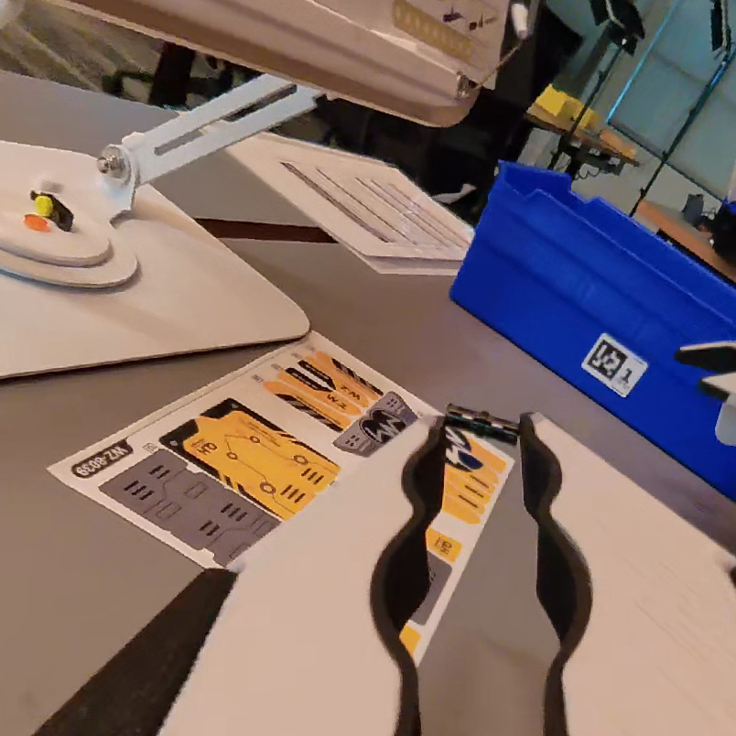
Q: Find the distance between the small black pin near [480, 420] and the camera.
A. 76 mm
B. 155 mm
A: B.
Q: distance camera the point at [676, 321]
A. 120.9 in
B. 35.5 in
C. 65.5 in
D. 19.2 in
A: D.
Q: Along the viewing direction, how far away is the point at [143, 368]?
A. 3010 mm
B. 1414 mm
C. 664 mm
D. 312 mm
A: D.
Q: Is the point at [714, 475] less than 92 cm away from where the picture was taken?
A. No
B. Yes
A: B.
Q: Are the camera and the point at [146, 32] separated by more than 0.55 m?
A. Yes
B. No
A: B.
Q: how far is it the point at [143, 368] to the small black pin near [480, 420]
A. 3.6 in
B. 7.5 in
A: B.
